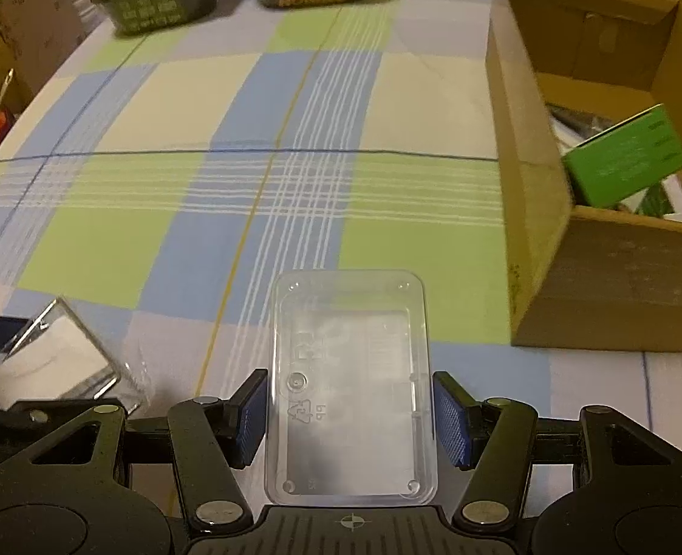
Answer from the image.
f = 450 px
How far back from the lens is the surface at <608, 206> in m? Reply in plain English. The surface at <608, 206> lies at roughly 0.172 meters from the camera.
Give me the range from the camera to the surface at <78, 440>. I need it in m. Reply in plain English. The distance from the camera to the surface at <78, 440> is 0.073 meters.
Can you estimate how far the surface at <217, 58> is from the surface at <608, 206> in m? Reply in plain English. Measured point to point, the surface at <608, 206> and the surface at <217, 58> are 0.487 meters apart.
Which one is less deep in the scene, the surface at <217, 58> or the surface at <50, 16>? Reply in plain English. Of the surface at <217, 58> and the surface at <50, 16>, the one in front from the camera's view is the surface at <217, 58>.
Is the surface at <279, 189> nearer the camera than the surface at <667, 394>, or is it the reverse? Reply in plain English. Between the surface at <279, 189> and the surface at <667, 394>, the lens is nearest to the surface at <667, 394>.
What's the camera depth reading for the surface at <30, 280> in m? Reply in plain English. The distance between the camera and the surface at <30, 280> comes out to 0.343 meters.
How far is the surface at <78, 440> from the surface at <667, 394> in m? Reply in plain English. The estimated distance from the surface at <667, 394> to the surface at <78, 440> is 0.322 meters.
